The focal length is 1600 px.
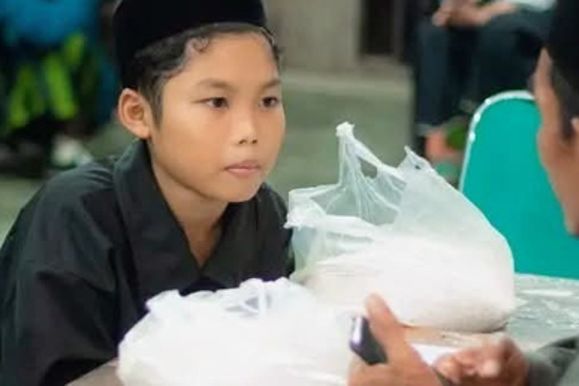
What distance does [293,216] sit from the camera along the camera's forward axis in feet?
6.76

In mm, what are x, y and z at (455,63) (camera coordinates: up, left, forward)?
(464, -594, 5772)

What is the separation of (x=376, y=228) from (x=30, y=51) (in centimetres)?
446

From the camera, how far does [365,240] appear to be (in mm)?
2027

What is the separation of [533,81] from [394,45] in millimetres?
7026

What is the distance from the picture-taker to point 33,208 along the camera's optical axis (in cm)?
218

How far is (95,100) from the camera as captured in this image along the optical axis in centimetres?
664

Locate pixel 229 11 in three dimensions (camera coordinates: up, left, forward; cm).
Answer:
(25, 8, 216)

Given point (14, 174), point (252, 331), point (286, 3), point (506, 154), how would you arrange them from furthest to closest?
point (286, 3) → point (14, 174) → point (506, 154) → point (252, 331)

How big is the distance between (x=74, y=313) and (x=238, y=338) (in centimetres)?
49

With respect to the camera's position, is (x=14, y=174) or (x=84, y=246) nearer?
(x=84, y=246)

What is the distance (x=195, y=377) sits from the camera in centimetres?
157

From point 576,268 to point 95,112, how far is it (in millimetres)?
3993

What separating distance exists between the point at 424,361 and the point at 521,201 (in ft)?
4.59

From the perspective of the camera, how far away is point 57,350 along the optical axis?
1987 millimetres

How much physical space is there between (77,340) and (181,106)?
357 mm

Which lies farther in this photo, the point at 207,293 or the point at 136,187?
the point at 136,187

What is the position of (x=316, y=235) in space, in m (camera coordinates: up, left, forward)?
(-0.05, -0.03, 2.04)

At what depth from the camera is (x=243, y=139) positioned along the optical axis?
83.9 inches

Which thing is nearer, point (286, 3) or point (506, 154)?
point (506, 154)

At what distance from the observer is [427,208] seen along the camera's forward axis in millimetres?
2014

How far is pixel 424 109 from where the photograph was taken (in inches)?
229

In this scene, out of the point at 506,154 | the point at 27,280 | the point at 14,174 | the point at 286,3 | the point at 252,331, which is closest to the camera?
the point at 252,331
